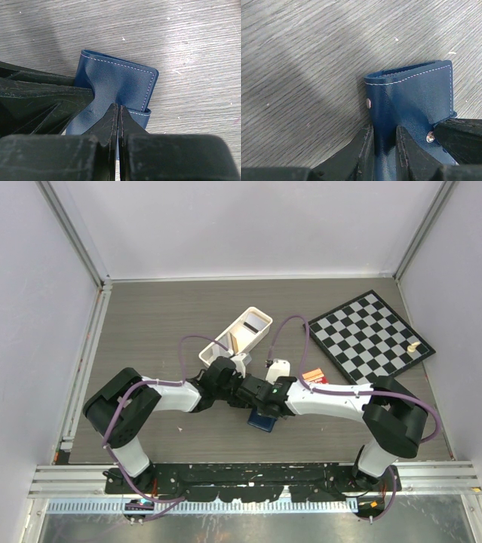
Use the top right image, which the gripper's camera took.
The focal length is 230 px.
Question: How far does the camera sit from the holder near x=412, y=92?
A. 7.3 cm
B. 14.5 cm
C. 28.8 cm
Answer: B. 14.5 cm

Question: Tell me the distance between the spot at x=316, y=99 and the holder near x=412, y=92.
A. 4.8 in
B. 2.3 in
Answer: B. 2.3 in

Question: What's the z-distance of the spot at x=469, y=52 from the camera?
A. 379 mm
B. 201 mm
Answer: B. 201 mm

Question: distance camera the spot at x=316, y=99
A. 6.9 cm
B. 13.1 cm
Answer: B. 13.1 cm

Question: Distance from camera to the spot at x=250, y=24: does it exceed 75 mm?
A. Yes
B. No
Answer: A. Yes

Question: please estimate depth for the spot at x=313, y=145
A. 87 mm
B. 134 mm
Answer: B. 134 mm

